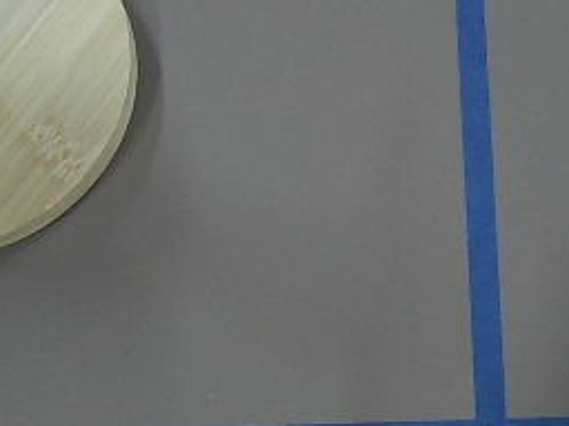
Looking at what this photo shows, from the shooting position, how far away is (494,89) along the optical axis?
359 mm

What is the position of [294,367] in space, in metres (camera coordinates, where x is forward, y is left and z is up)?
(0.336, -0.003, -0.050)

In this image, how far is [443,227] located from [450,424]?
0.219ft

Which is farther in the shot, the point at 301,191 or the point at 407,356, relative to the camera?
the point at 301,191

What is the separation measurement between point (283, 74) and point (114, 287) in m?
0.093

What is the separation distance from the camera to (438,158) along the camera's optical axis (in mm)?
353

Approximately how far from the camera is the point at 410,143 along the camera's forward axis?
35.6cm

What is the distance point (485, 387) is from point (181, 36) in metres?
0.161

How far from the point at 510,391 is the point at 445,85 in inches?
4.29

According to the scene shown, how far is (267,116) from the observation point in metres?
0.365

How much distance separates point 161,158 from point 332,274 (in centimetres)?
7.1

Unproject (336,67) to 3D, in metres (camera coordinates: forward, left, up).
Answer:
(0.368, -0.019, 0.050)

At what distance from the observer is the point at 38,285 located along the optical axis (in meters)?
0.354

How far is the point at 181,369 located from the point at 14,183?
0.265 feet

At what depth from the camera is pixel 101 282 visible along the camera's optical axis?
352 mm

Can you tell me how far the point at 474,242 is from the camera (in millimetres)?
343

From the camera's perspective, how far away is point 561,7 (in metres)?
0.366

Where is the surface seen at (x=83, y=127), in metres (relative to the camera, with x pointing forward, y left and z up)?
(0.357, 0.065, 0.027)

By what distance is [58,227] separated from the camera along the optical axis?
36.0 cm
